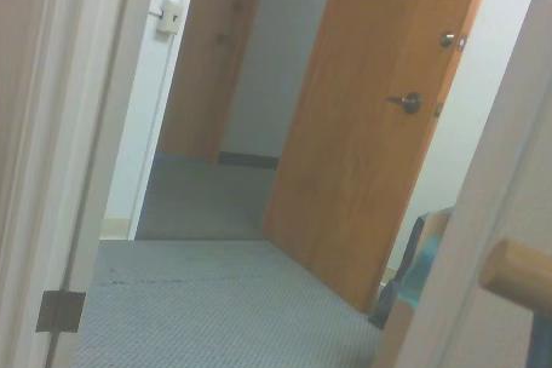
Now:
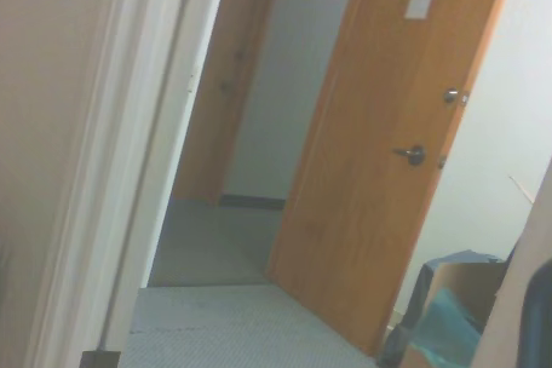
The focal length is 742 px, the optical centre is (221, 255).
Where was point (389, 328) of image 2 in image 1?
[382, 284]
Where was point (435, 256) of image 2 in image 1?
[432, 209]
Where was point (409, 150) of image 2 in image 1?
[405, 98]
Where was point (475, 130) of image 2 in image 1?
[473, 76]
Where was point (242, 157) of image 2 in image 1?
[240, 113]
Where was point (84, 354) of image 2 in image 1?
[45, 293]
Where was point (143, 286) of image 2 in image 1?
[130, 238]
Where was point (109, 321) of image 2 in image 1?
[72, 260]
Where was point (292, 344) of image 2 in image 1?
[281, 298]
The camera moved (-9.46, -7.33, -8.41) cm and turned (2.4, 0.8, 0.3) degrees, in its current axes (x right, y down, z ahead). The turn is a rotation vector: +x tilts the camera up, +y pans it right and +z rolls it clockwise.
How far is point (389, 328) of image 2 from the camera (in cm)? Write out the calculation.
Same point in image 1: (382, 284)
Lens distortion: small
Without the rotation = (382, 284) rotated by (-2.4, -0.8, -0.3) degrees = (372, 314)
Parallax in x = 372 - 389 = -17 px
Pixels from centre = 372 - 221 = 151 px
Depth = (focal length * move right - pixels from centre * move ahead) / parallax = (742 * (-9.46) - 151 * (-8.41)) / (-17) = (-7019.32 - (-1269.91)) / (-17) = -5749.41 / (-17) = 338.2 cm
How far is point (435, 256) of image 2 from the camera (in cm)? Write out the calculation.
Same point in image 1: (432, 209)
Lens distortion: small
Without the rotation = (432, 209) rotated by (-2.4, -0.8, -0.3) degrees = (420, 239)
Parallax in y = 239 - 256 = -17 px
Pixels from centre = 239 - 255 = -16 px
Depth = (focal length * move down - pixels from centre * move ahead) / parallax = (742 * (-7.33) - (-16) * (-8.41)) / (-17) = (-5438.86 - 134.56) / (-17) = -5573.42 / (-17) = 327.8 cm
